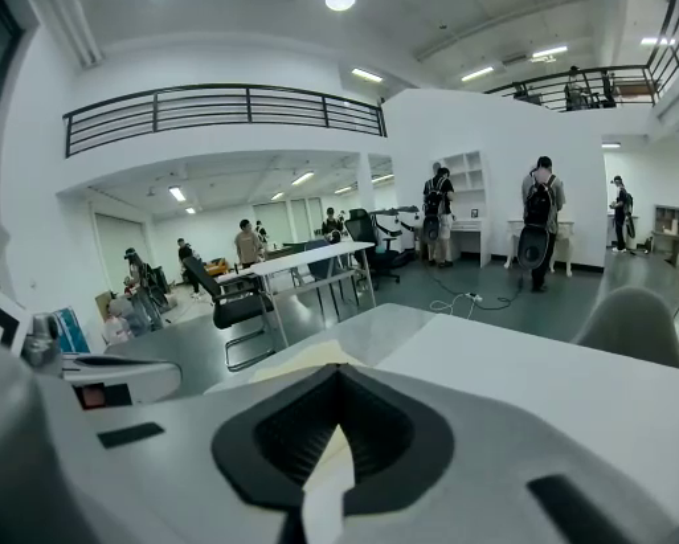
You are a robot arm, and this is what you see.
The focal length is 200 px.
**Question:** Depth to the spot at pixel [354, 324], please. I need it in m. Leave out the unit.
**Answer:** 0.61

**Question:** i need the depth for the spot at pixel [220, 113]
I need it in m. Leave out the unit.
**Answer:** 2.44

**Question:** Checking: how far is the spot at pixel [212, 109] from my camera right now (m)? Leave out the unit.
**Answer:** 2.39

